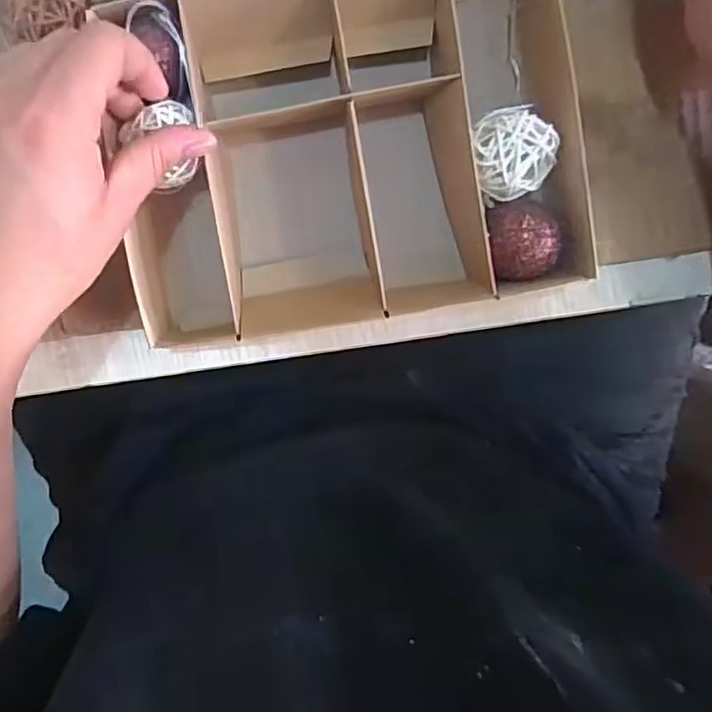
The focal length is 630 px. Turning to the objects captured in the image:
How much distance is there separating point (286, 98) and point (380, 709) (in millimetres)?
272

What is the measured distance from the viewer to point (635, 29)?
322 millimetres

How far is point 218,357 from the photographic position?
34.1cm

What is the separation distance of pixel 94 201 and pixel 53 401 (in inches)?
11.53

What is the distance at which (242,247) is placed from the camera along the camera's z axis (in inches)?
12.76

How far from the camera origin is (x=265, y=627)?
284 mm

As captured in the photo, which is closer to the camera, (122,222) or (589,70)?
(122,222)

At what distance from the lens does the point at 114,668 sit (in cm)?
26.1

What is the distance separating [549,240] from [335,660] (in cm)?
20.2

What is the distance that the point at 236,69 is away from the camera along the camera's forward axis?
0.297 metres

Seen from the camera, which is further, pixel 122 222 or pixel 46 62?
pixel 122 222

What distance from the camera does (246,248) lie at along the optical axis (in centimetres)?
32.5

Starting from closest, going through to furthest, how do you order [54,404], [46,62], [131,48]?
[46,62]
[131,48]
[54,404]

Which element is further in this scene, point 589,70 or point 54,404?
point 54,404

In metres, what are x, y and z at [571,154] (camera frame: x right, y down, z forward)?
(0.093, -0.092, 0.292)

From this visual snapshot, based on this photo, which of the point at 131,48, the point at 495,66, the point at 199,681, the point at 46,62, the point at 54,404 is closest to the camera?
the point at 46,62

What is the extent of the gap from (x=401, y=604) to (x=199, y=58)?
271mm

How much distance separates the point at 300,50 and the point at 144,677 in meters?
0.289

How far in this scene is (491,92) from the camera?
31.6 cm

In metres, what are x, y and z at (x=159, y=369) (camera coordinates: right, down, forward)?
(-0.111, 0.007, 0.338)

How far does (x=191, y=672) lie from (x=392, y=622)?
0.086 meters

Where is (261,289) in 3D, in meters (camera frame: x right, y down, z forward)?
(-0.053, -0.037, 0.332)

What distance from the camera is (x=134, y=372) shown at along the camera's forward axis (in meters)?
0.336
